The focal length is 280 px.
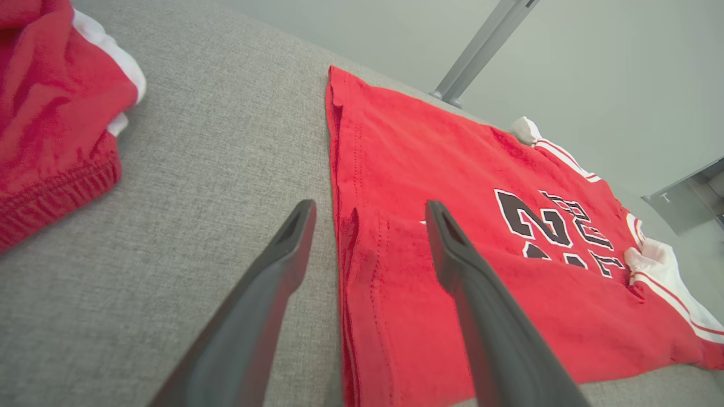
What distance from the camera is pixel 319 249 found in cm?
14.1

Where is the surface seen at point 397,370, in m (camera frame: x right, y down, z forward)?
(0.016, 0.078, 0.120)

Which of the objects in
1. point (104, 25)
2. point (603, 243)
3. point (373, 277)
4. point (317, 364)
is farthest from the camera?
point (603, 243)

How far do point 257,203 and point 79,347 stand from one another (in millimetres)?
83

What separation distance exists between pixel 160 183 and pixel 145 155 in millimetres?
19

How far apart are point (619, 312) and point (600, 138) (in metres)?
0.817

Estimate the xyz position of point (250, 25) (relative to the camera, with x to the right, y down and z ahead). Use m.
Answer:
(-0.105, -0.161, 0.256)

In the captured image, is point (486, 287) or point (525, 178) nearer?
point (486, 287)

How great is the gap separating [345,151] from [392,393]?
13.3 centimetres

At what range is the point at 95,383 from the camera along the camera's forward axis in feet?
0.273

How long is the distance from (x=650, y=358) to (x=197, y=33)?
0.425 m

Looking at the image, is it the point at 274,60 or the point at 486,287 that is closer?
the point at 486,287

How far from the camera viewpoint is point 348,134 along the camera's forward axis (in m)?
0.191

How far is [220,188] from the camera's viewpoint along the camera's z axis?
5.42 inches

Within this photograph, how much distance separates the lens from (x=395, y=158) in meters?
0.202

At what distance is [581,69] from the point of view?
2.060ft

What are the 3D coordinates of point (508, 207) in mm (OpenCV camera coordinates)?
(124, 11, 231)

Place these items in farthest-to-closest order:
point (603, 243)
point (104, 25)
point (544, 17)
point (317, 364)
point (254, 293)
point (544, 17) > point (603, 243) > point (104, 25) > point (317, 364) > point (254, 293)

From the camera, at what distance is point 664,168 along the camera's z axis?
90.0 cm

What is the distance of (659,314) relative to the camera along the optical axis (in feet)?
0.756

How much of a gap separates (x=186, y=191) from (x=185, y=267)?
0.124 ft

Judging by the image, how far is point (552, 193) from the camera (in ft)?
0.947

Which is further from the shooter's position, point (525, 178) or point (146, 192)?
point (525, 178)
